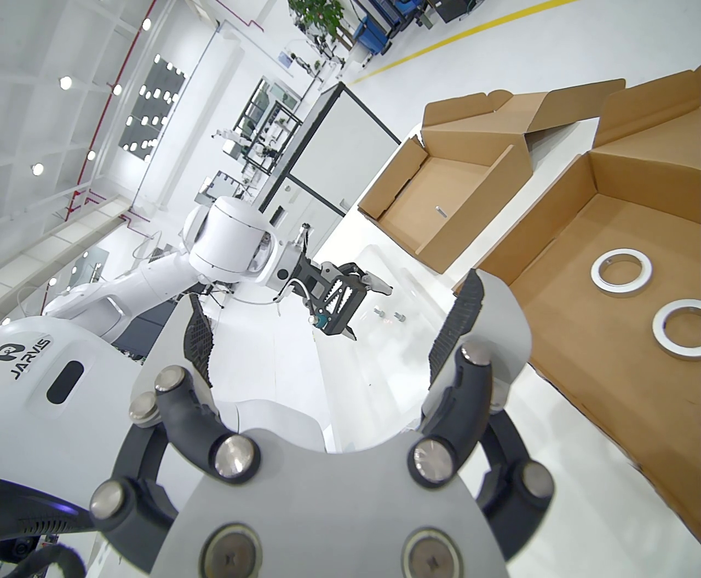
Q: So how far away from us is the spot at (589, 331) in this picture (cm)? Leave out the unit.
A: 24.8
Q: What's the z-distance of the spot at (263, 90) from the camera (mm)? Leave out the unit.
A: 4648
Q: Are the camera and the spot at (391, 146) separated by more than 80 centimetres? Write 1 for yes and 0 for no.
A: 1
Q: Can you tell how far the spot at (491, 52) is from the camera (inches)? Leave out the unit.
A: 74.1
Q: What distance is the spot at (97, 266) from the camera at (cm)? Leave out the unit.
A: 484.8
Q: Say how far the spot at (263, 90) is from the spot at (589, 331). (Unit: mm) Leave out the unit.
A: 5856
